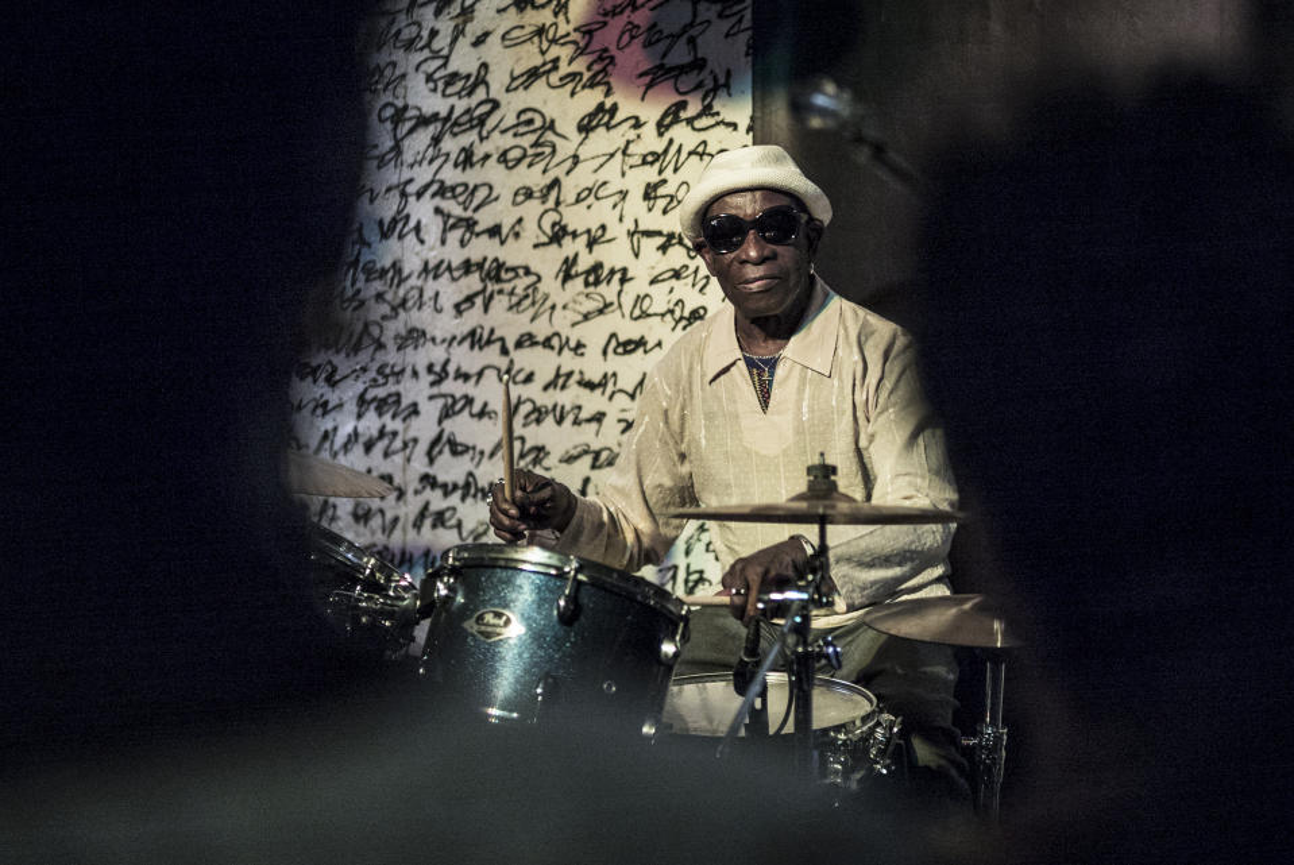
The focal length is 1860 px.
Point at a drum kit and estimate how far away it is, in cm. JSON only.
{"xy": [637, 637], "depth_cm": 240.6}
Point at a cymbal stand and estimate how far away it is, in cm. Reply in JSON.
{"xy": [991, 740], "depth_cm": 267.3}
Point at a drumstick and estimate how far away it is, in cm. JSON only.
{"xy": [727, 599], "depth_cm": 242.1}
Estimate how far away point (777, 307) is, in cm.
298.2
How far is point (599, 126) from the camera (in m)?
3.579
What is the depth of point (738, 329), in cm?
307.3
